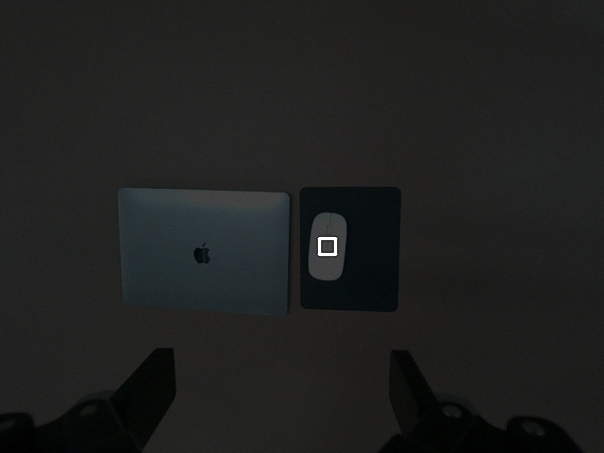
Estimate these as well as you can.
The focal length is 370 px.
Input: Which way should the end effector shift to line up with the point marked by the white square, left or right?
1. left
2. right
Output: 2
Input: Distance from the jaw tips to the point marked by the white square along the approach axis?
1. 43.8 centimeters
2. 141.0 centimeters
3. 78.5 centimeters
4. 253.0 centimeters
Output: 1
